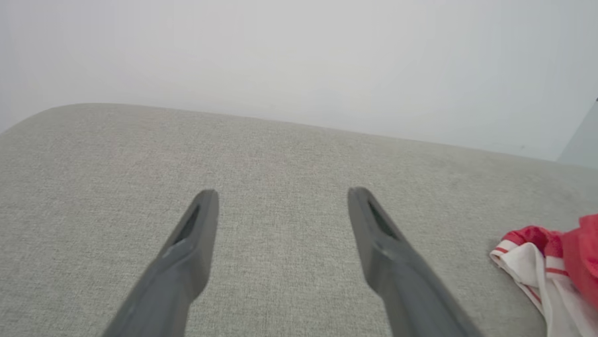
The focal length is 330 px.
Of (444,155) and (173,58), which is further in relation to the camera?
(173,58)

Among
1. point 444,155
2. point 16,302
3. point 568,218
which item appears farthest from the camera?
point 444,155

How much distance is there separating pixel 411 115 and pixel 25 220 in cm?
63.3

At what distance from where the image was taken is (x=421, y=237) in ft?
0.978

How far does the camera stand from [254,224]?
28.0 cm

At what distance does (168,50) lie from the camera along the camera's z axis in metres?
0.553

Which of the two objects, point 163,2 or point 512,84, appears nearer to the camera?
point 163,2

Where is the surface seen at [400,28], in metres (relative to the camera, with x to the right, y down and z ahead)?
(0.182, -0.253, 0.571)

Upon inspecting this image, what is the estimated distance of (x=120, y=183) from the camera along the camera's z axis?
0.304m

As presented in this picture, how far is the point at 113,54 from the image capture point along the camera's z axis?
0.548 metres

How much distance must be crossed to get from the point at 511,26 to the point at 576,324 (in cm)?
54.6

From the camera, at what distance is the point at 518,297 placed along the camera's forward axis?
0.856 ft

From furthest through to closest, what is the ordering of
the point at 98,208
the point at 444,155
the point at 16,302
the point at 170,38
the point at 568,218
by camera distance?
1. the point at 170,38
2. the point at 444,155
3. the point at 568,218
4. the point at 98,208
5. the point at 16,302

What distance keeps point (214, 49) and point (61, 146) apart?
30.7 cm

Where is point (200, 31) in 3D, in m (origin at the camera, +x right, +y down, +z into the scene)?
(-0.171, -0.240, 0.542)

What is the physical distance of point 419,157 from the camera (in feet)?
1.406

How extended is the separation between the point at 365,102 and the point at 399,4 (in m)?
0.184

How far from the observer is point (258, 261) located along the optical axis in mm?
249

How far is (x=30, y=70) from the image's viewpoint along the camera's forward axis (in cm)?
54.9

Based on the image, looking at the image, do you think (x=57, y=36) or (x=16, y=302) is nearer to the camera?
(x=16, y=302)

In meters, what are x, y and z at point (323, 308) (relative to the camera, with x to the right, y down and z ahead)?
(0.016, 0.095, 0.228)

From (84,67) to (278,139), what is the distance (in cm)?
41.2

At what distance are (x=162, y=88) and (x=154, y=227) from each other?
0.405m
